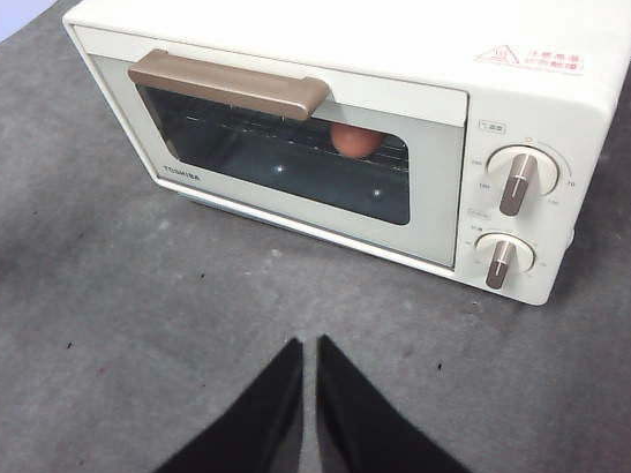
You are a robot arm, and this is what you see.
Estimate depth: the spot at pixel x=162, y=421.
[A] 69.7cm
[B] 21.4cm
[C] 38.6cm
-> C
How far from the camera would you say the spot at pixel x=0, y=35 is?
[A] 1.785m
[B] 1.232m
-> B
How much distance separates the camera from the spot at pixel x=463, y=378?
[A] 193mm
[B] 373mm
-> B
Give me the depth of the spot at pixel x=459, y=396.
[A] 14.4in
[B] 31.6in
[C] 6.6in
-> A
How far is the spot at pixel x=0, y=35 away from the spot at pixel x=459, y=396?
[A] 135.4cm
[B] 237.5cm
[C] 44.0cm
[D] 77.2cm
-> A
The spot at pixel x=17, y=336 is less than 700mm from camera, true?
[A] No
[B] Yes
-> B
